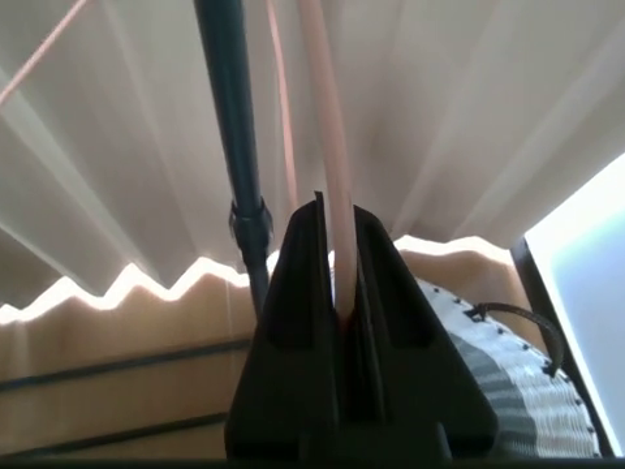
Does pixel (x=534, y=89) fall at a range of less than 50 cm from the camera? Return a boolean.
false
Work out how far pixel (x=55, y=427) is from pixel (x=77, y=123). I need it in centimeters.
71.6 cm
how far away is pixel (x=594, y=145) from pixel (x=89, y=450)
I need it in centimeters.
121.9 cm
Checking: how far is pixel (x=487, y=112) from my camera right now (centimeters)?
81.8 cm
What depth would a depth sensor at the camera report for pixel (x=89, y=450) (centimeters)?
90.6 cm
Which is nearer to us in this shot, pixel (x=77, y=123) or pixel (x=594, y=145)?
pixel (x=77, y=123)
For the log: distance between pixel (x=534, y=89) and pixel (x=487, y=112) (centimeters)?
8.7 cm
